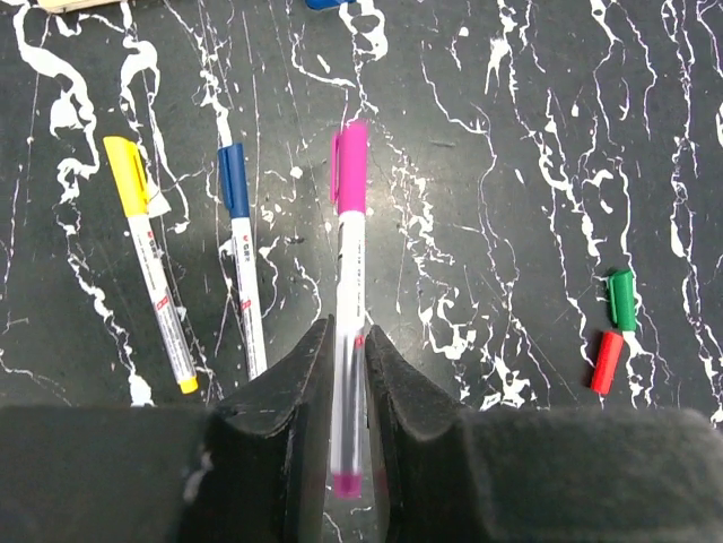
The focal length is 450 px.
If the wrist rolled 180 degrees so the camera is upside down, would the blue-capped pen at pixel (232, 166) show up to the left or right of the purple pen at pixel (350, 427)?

right

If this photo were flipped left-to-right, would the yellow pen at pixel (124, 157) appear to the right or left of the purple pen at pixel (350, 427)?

right

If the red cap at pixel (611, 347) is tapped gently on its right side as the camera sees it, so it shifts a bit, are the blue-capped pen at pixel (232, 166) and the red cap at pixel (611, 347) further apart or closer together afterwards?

closer together

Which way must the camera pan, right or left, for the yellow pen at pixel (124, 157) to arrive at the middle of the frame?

left

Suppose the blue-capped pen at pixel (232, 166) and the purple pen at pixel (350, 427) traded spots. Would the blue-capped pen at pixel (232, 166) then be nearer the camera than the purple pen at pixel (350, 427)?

yes

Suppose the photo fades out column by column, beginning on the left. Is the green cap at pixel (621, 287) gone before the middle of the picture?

no

